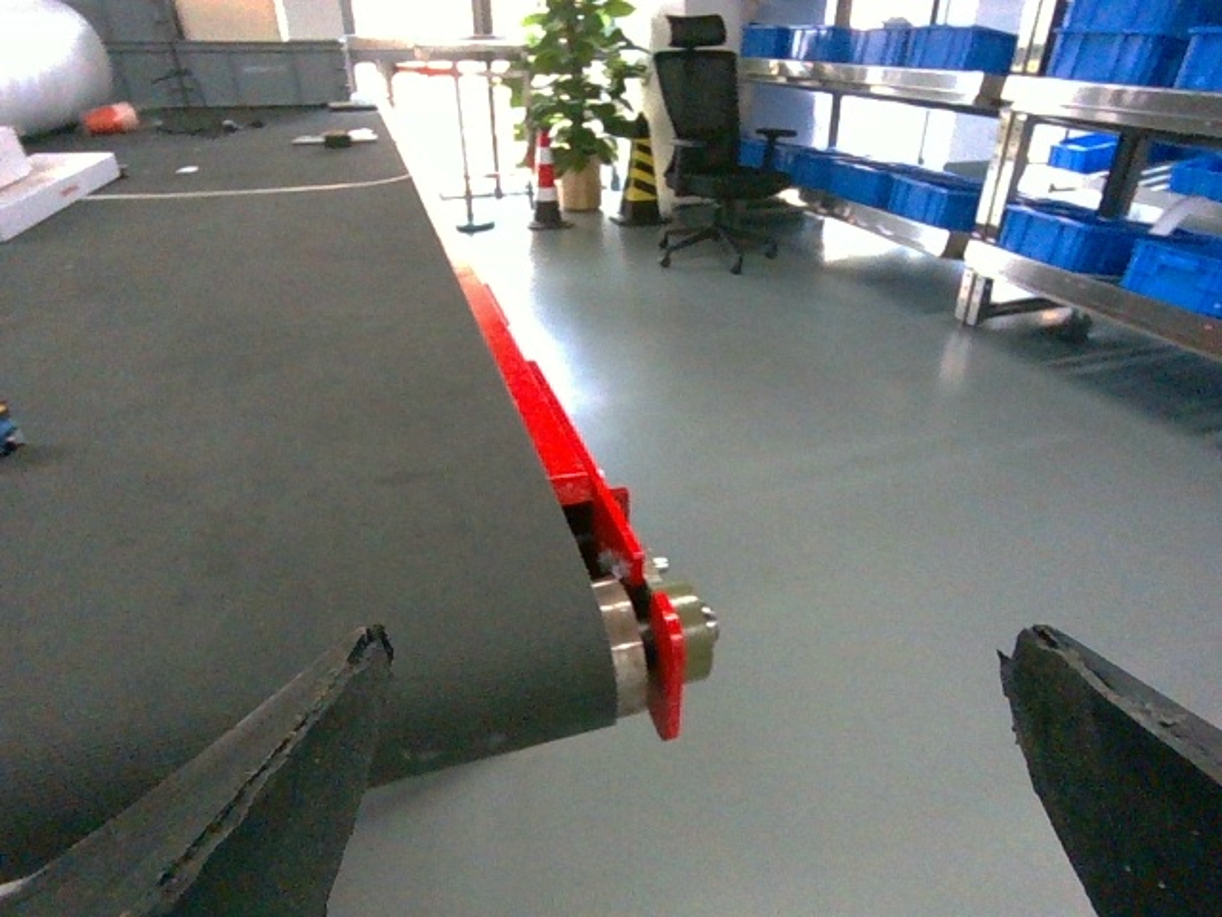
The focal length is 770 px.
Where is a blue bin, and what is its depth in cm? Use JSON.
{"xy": [1131, 58], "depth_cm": 221.4}
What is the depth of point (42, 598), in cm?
44.3
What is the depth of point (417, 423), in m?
0.641
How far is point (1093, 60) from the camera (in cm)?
232.4
